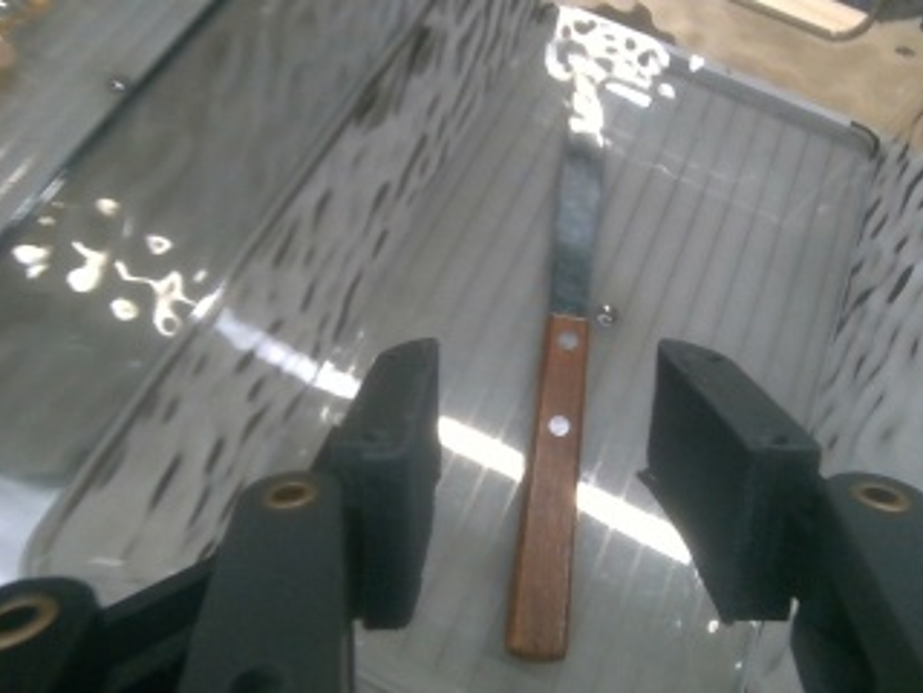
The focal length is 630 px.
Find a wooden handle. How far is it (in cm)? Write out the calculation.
Location: (537, 602)
Endpoints: (522, 486), (574, 489)
Size in pixels = sqrt((574 - 522)^2 + (489 - 486)^2) = 52 px
Physical size ≈ 1.5 cm
Depth = focal length * physical size / size in pixels = 630 * 1.5 / 52 = 18.2 cm
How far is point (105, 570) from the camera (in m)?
0.121
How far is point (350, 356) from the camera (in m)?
0.198
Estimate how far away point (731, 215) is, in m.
0.231
